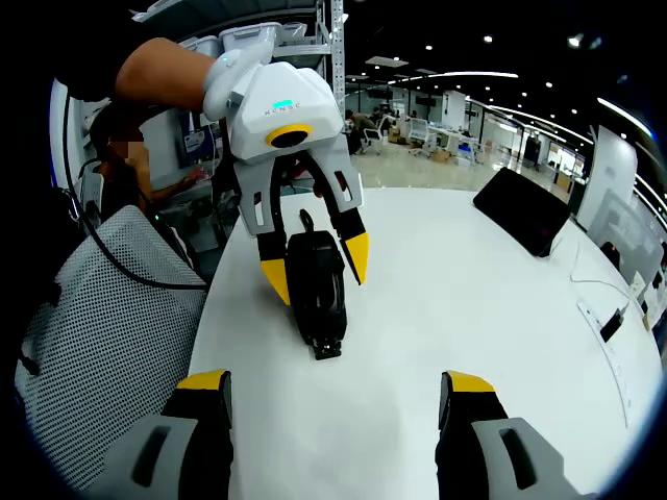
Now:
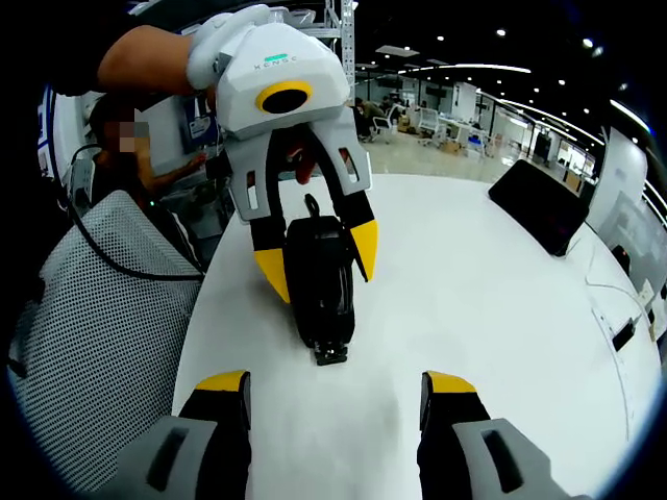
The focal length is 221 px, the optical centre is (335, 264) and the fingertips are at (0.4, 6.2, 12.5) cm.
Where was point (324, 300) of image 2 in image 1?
[320, 299]
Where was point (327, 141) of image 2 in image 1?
[325, 165]
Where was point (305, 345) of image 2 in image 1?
[305, 342]
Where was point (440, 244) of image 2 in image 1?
[426, 251]
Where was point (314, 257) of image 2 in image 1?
[310, 266]
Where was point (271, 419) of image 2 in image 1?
[273, 414]
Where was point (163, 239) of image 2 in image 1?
[171, 251]
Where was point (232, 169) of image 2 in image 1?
[241, 190]
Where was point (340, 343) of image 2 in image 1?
[335, 339]
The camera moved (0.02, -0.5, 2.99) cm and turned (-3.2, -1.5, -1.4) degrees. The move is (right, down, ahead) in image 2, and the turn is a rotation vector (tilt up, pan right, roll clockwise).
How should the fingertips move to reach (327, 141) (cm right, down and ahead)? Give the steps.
Same point in image 1: (325, 165)
Lens distortion: too large to triangulate
Depth ≈ 13.2 cm
Right of the camera ≈ -0.5 cm
Down from the camera ≈ -8.3 cm
Offset = (right, down, depth) − fingertips = (-0.5, -8.3, 13.2) − (0.4, 6.2, 12.5) = (-0.9, -14.5, 0.7) cm
Would closing now pinch that exact spot? no
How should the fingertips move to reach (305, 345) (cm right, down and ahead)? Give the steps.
Same point in image 1: (305, 342)
Lens distortion: small
Corrected for the turn = (305, 342) rotated by (3.2, 1.5, 1.4) degrees = (310, 327)
Disparity in y = 327 − 345 = -18 px
Pixels from centre = 327 − 264 = 63 px
Depth = (focal length × move down − pixels from centre × move ahead) / disparity = (221 × (-0.5) − 63 × 2.99) / (-18) = (-110.5 − 188.37) / (-18) = -298.87 / (-18) = 16.6 cm
Right of the camera ≈ -2.3 cm
Down from the camera ≈ 6.4 cm
Offset = (right, down, depth) − fingertips = (-2.3, 6.4, 16.6) − (0.4, 6.2, 12.5) = (-2.7, 0.2, 4.1) cm
Would closing now pinch that exact spot? no
